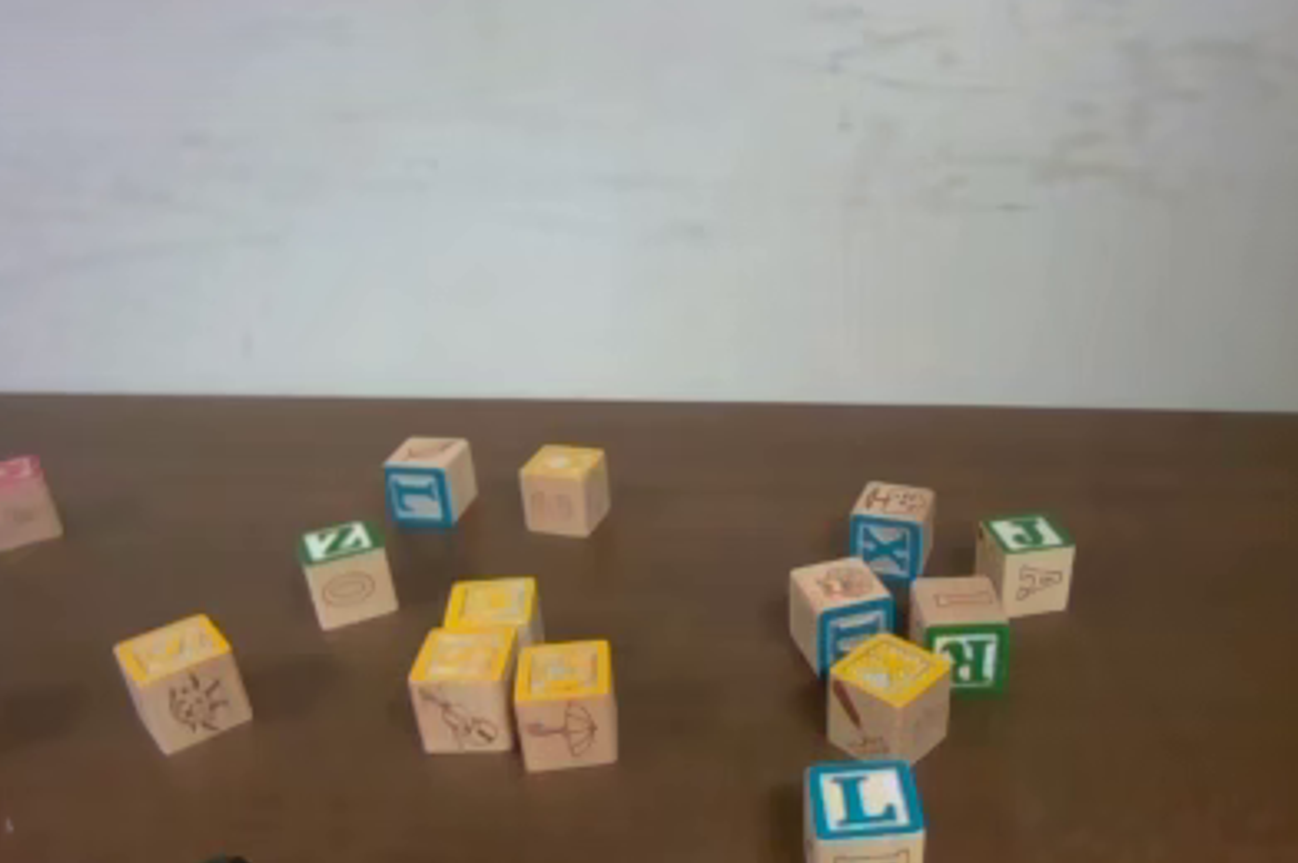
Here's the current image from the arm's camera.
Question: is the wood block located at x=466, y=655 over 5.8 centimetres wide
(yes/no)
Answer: No.

